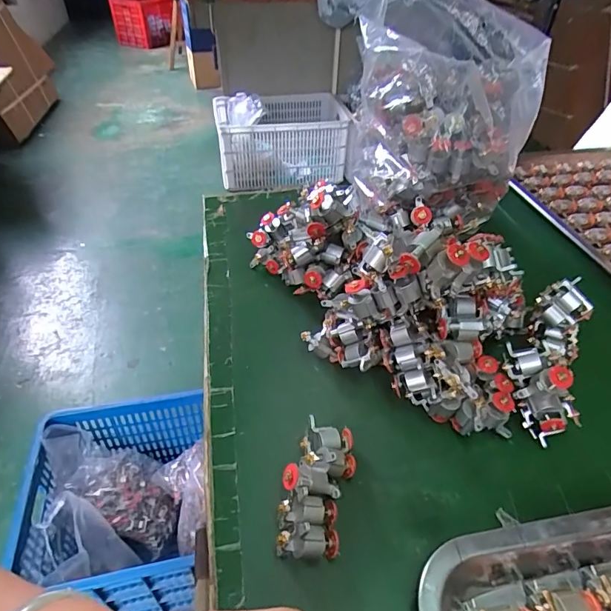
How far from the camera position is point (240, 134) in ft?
6.500

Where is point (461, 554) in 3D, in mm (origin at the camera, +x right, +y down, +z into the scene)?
(85, 135, 249)

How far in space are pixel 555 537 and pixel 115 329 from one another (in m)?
1.431

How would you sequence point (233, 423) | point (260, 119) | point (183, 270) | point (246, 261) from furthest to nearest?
point (260, 119) → point (183, 270) → point (246, 261) → point (233, 423)

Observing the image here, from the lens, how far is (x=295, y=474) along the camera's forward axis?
268mm

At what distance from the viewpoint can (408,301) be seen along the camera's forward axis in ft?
1.004

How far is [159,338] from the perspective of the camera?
56.39 inches

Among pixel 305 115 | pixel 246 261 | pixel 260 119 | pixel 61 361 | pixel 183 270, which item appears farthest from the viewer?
pixel 305 115

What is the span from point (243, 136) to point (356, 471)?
1919 mm

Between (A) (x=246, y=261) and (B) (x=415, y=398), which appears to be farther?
(A) (x=246, y=261)

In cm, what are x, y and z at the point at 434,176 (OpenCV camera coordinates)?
(10.4, -10.4, 36.7)

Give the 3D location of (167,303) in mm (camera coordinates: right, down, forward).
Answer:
(-468, -7, 1540)

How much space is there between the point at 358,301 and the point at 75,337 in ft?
4.483

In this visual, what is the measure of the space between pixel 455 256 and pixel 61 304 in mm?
1579

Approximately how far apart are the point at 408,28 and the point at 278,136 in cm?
163.0

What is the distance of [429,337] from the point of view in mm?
316

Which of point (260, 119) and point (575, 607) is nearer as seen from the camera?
point (575, 607)

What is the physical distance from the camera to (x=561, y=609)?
23.2 cm

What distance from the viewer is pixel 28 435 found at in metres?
1.188

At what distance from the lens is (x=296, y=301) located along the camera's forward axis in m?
0.413

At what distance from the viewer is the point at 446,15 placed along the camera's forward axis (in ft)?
1.311

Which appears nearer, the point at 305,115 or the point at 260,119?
the point at 260,119

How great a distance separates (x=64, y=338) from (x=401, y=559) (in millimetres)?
1417
